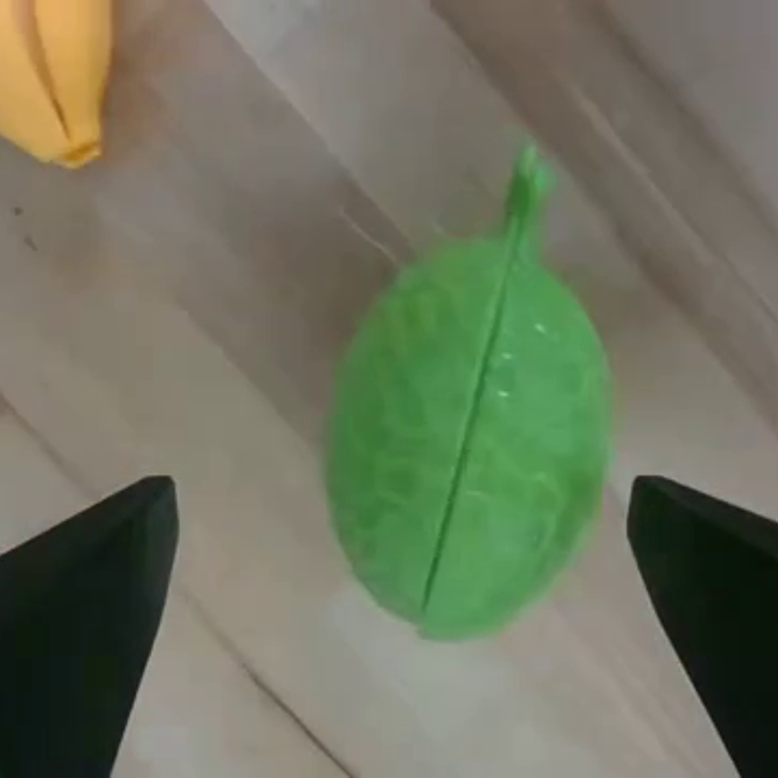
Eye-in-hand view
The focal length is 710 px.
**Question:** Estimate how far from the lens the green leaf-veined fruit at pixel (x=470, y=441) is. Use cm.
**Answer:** Roughly 10.8 cm

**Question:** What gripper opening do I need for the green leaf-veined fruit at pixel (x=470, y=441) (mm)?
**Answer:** Roughly 46 mm

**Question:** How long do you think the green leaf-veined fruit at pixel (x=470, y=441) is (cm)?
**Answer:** Roughly 6.5 cm

